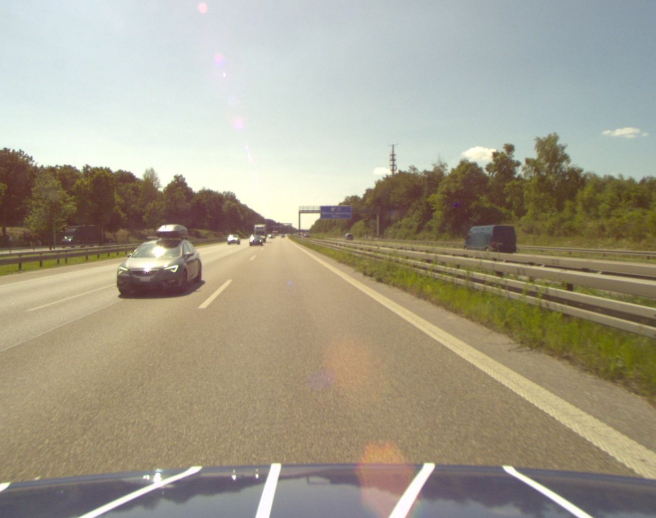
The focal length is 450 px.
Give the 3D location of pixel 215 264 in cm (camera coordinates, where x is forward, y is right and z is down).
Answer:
(2401, -632, 30)

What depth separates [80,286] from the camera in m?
14.4

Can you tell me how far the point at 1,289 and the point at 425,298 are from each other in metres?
13.6

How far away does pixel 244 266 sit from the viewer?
22.7 m

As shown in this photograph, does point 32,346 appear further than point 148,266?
No

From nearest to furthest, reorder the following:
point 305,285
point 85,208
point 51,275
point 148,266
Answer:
point 148,266 → point 305,285 → point 51,275 → point 85,208

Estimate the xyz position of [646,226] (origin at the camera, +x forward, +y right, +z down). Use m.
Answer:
(44.26, 28.02, -3.05)

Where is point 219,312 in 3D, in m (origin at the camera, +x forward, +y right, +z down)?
(9.54, -2.40, 1.14)

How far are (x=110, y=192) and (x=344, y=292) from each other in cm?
5245

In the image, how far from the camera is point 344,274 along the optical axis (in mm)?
17071

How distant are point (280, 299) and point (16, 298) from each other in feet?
25.1

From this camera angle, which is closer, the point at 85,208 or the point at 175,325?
the point at 175,325

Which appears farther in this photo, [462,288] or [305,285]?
[305,285]

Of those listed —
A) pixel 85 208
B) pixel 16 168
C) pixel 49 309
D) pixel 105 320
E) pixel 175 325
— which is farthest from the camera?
pixel 16 168

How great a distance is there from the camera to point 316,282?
14.4m

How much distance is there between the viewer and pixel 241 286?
14280 millimetres

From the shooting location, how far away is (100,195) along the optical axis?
2095 inches

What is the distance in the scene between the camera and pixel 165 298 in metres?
11.7

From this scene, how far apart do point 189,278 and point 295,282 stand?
3.51 metres

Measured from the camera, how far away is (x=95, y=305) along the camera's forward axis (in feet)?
34.4

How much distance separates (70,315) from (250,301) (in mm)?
4064

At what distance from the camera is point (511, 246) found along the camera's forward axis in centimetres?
3438

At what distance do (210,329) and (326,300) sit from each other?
11.5 feet
